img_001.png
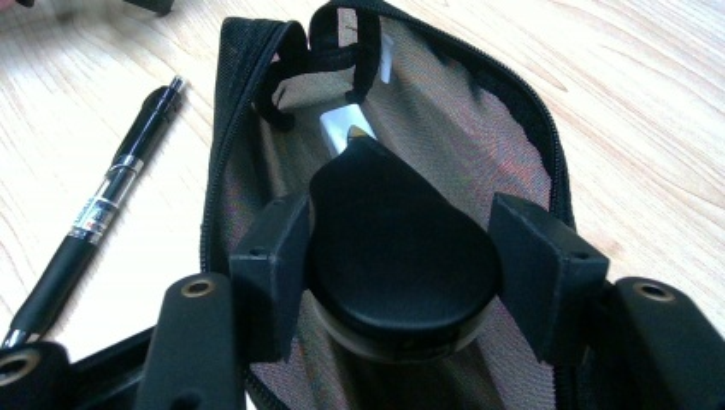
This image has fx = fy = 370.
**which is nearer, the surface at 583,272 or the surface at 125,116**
The surface at 583,272.

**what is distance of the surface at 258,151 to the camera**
182 millimeters.

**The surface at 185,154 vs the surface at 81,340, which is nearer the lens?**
The surface at 81,340.

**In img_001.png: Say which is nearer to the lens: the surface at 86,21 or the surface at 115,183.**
The surface at 115,183.

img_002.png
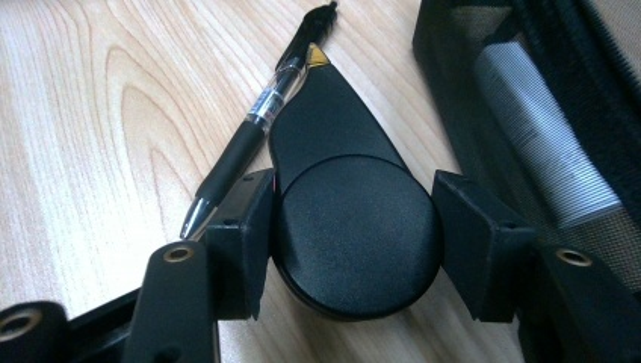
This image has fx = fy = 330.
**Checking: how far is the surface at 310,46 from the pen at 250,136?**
59 millimeters.

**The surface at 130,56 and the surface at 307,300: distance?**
155 millimeters.

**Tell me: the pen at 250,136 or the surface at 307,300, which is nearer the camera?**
The surface at 307,300.

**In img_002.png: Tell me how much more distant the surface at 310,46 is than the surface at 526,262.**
93 millimeters.

